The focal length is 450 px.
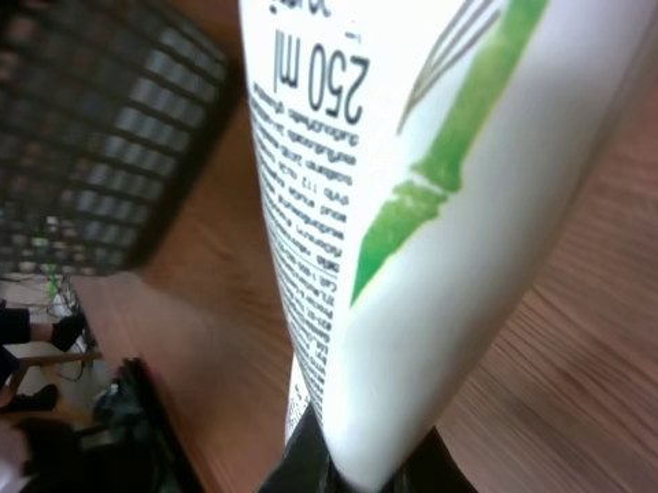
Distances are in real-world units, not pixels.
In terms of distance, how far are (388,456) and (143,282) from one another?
65.3 cm

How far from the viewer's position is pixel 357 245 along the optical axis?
6.0 centimetres

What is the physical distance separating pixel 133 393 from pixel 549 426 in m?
0.47

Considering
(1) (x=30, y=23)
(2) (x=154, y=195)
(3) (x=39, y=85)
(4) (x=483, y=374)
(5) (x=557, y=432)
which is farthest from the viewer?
(2) (x=154, y=195)

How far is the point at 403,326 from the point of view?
6.2 centimetres

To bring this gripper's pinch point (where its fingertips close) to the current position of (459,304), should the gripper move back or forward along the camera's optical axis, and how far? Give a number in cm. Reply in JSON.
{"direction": "back", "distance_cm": 3.4}

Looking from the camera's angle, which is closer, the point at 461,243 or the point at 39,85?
the point at 461,243

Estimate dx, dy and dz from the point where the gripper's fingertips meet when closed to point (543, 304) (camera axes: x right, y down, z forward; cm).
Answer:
(14.5, 0.7, 21.0)

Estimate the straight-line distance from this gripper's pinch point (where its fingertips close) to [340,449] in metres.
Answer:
0.03

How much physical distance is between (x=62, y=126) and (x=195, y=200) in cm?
18.9

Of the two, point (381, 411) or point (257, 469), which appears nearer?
point (381, 411)

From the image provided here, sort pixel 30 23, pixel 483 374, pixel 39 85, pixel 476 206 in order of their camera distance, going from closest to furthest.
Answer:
pixel 476 206, pixel 483 374, pixel 30 23, pixel 39 85

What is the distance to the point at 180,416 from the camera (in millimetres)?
535

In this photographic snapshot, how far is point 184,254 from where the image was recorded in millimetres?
610

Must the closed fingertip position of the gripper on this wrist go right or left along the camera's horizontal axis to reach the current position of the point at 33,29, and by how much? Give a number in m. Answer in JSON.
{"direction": "left", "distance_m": 0.260}

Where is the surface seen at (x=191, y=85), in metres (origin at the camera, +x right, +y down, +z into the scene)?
(-0.160, -0.188, 0.531)

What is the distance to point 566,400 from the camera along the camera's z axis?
0.28m

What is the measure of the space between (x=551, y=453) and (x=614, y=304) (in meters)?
0.11

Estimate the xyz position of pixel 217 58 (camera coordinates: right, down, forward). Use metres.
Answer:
(-0.133, -0.227, 0.543)

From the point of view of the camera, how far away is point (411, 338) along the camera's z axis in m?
0.06

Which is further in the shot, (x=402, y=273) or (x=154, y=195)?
(x=154, y=195)

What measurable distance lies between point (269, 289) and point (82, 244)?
0.25 metres

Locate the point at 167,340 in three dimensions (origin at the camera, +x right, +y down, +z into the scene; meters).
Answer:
(-0.205, 0.120, 0.588)

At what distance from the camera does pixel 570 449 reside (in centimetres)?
27.2

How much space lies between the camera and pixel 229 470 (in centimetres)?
46.4

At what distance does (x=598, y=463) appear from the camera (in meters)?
0.08

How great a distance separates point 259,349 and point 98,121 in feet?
0.97
